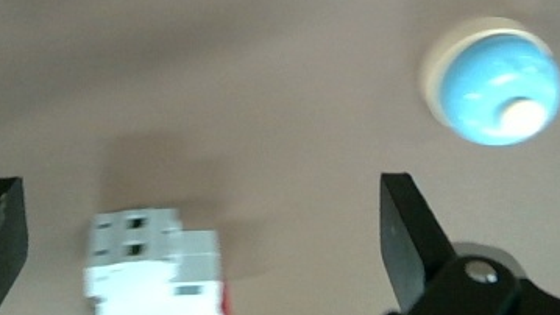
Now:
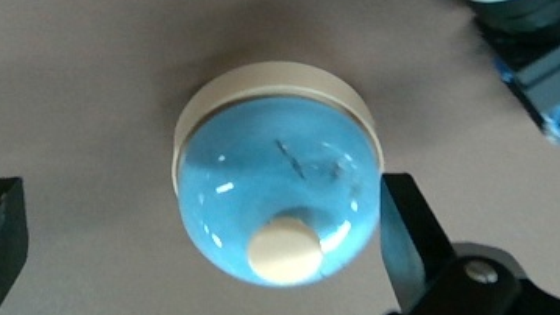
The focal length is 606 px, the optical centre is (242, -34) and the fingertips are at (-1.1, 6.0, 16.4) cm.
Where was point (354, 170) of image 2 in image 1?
[548, 69]
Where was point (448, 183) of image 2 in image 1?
out of view
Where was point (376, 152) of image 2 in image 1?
[549, 60]
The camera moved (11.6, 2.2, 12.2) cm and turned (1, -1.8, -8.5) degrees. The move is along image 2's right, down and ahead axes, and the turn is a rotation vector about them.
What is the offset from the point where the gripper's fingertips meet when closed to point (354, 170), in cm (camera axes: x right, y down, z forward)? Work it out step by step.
In image 1: (548, 69)
Lens distortion: small
Without the rotation = (548, 69) rotated by (-1, 1.8, 8.5) degrees = (554, 128)
Disparity in x = 554 - 354 = 200 px
Pixels from centre = 554 - 242 = 312 px
Depth = (focal length * move right - pixels from centre * move ahead) / disparity = (606 * 11.6 - 312 * 12.2) / 200 = (7029.6 - 3806.4) / 200 = 3223.2 / 200 = 16.1 cm
Right of the camera = (x - centre x) * depth / focal length = (354 - 242) * 16.1 / 606 = 3.0 cm
Down from the camera = (y - centre y) * depth / focal length = (170 - (-34)) * 16.1 / 606 = 5.4 cm
Offset = (right, down, depth) - fingertips = (3.0, 5.4, 16.1) - (-1.1, 6.0, 16.4) = (4.1, -0.6, -0.3) cm
Between the fingers? maybe
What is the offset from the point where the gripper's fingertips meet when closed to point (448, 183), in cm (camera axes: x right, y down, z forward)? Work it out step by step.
In image 1: out of view, so can't triangulate
Depth by eye ≈ 19.8 cm
Right of the camera = (x - centre x) * depth / focal length = (448 - 242) * 19.8 / 606 = 6.7 cm
Down from the camera = (y - centre y) * depth / focal length = (183 - (-34)) * 19.8 / 606 = 7.1 cm
Offset = (right, down, depth) - fingertips = (6.7, 7.1, 19.8) - (-1.1, 6.0, 16.4) = (7.8, 1.1, 3.4) cm
Between the fingers? no
